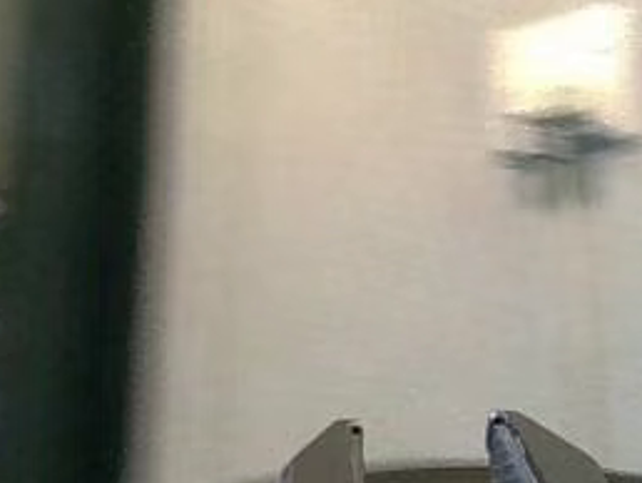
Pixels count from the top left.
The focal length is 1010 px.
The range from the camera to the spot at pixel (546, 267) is sixty-one centimetres.
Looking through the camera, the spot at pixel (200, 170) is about eighty-four centimetres away.
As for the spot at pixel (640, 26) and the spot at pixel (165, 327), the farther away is the spot at pixel (165, 327).
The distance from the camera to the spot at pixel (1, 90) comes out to eighty-three centimetres.
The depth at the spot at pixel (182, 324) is eighty-one centimetres.
